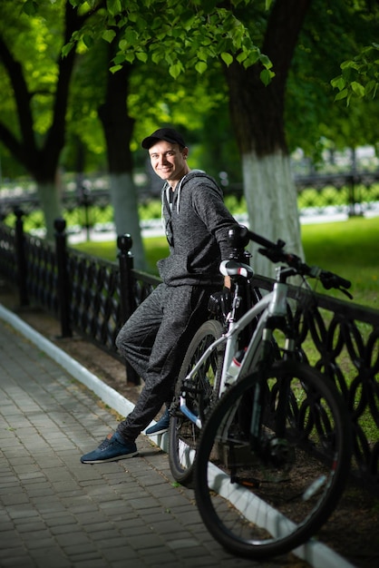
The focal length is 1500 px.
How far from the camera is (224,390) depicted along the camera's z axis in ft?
26.9

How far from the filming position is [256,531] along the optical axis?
758 cm

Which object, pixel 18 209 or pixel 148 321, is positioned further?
pixel 18 209

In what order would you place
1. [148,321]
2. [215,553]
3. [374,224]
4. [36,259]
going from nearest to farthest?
[215,553] → [148,321] → [36,259] → [374,224]

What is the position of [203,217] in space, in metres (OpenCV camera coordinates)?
(0.08, -0.39, 8.69)

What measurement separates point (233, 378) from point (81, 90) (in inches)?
887

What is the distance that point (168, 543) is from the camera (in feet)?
24.7

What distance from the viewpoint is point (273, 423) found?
9150 mm

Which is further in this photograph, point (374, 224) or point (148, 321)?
point (374, 224)

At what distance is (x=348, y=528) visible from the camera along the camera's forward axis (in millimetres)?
7474

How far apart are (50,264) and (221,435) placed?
35.0ft

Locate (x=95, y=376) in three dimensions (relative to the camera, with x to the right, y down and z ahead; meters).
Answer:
(-0.84, 0.83, 13.42)

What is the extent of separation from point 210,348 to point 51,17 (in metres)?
22.4

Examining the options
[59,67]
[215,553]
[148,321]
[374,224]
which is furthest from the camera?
[374,224]

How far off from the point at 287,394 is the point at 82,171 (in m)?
59.3

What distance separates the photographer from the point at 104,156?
7676cm

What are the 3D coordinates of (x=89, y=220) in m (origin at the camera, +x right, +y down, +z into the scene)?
(-2.90, -1.85, 43.38)

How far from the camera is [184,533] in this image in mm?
7690

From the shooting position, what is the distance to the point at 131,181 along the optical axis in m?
26.4

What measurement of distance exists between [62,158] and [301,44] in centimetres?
4469

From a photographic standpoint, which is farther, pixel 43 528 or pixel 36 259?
pixel 36 259

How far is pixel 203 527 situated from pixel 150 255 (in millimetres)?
23191

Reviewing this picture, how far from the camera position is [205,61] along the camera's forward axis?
11829mm
